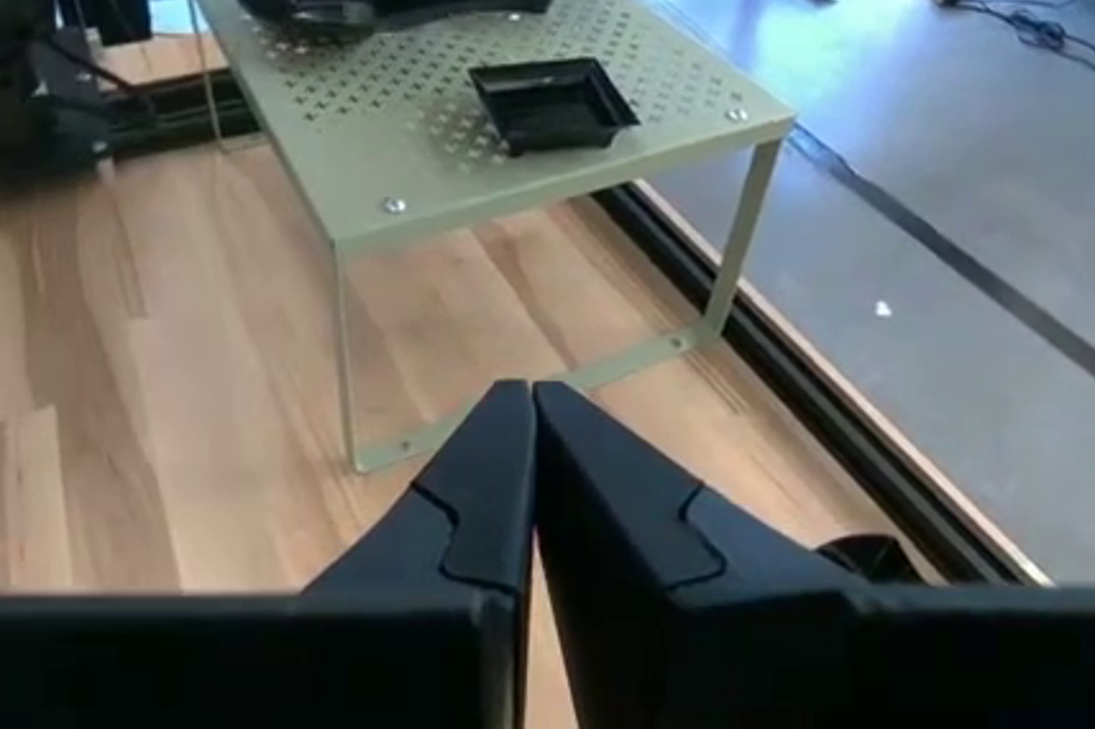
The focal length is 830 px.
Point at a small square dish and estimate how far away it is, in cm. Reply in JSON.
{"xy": [556, 106], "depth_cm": 36.8}
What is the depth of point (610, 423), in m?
0.091
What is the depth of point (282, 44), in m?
0.420
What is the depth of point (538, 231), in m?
0.555
